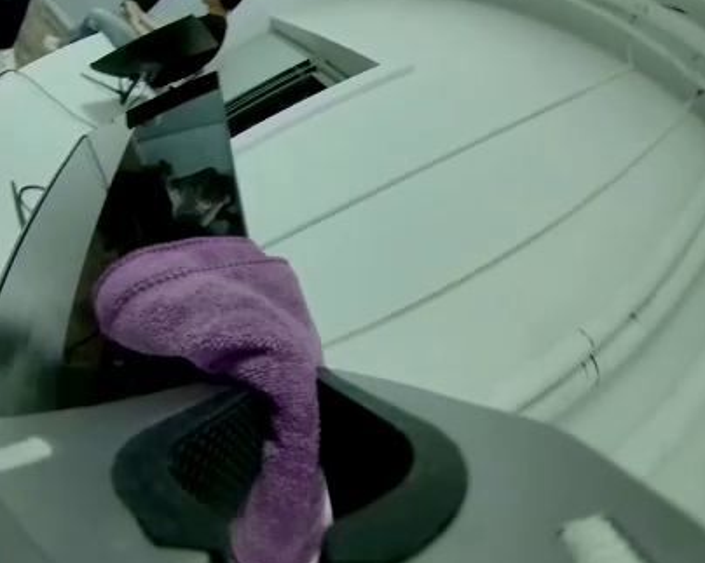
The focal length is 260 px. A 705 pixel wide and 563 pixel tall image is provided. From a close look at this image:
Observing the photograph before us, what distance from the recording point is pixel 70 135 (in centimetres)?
40.0

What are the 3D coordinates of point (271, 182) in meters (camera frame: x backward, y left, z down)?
(-0.763, 0.250, -0.313)

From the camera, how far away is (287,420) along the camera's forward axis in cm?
8.9

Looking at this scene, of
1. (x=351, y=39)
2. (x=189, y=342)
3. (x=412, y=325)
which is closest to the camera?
(x=189, y=342)

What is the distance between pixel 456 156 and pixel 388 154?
0.618 feet

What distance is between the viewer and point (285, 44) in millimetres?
1662

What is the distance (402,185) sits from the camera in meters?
0.659

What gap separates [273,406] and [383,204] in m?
0.618

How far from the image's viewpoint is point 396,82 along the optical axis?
857 millimetres

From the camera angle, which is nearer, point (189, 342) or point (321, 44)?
point (189, 342)

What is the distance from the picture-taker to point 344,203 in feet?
2.215

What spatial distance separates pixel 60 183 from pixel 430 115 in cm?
96.6

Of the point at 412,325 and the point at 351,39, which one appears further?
the point at 351,39

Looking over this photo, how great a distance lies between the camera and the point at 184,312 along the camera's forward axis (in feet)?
0.280

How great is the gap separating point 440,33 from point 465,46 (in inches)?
8.07

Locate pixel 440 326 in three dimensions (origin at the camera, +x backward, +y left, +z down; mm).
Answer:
(-513, -168, 87)

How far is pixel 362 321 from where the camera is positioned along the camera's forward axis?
0.546m

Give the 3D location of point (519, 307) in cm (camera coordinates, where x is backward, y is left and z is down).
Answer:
(-49.5, -32.1, 5.7)

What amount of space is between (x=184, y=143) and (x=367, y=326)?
452mm

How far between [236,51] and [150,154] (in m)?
2.894

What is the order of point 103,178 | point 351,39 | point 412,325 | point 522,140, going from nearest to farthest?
point 103,178
point 412,325
point 522,140
point 351,39

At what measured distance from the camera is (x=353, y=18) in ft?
4.245

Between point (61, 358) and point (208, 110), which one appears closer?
point (61, 358)
